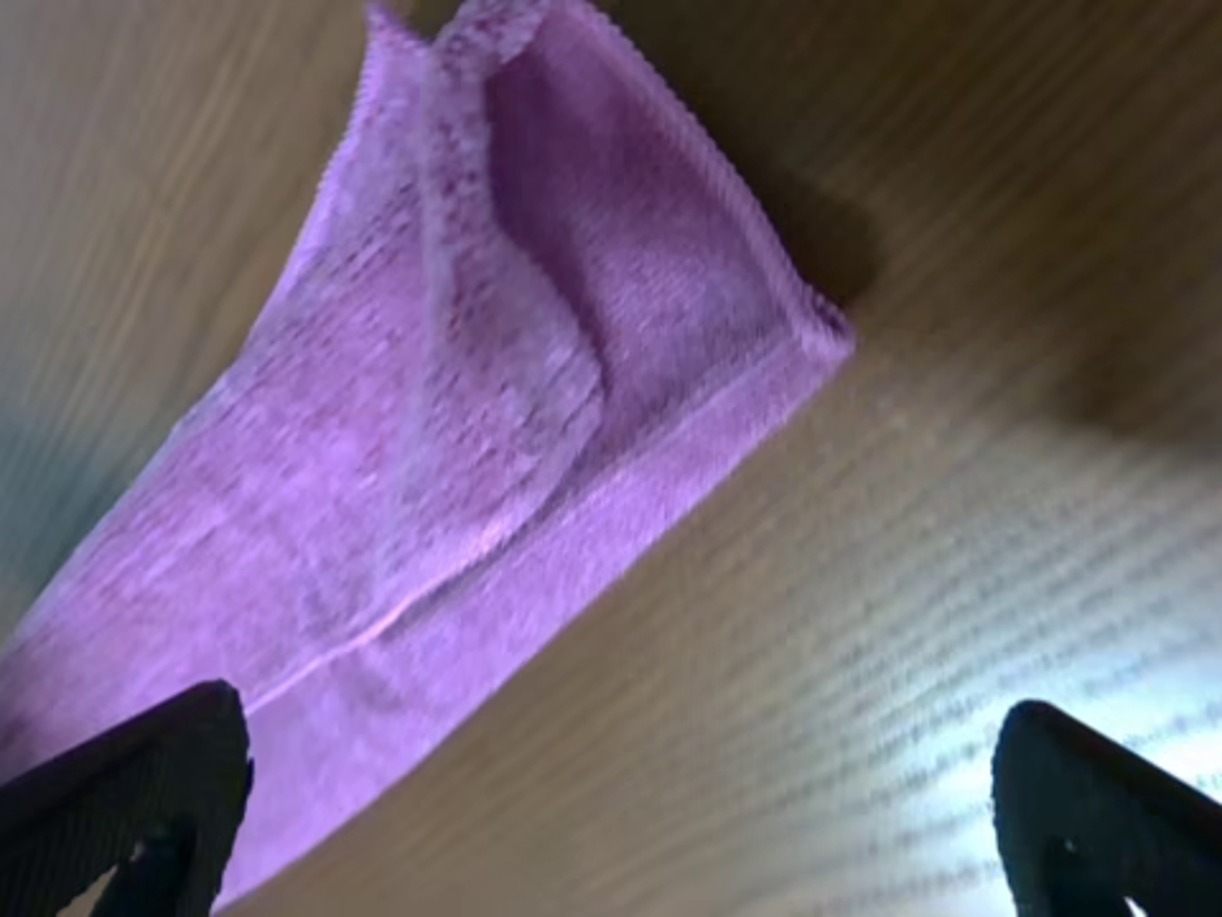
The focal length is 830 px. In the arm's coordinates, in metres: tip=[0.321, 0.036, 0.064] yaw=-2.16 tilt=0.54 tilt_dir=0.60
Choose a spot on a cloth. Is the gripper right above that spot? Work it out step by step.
Cloth: at (548, 332)
Where the gripper would land: (808, 558)
Gap right in the image ≈ -0.046 m
Gap up in the image ≈ 0.042 m
Image right, in the arm's axes = (cos(yaw), sin(yaw)) = (cos(-2.16), sin(-2.16)) = (-0.556, -0.831)
Image up, in the arm's axes = (-sin(yaw), cos(yaw)) = (0.831, -0.556)
Move = gap right × image right + gap up × image up = -0.046 × (-0.556, -0.831) + 0.042 × (0.831, -0.556) = (0.060, 0.015) m
Target = tip + move = (0.321, 0.036) + (0.060, 0.015) = (0.381, 0.051) m
Length of the move = √(0.060² + 0.015²) = 0.062 m
Lined up (within 0.02 m)? 0.062 ≥ 0.02, so no
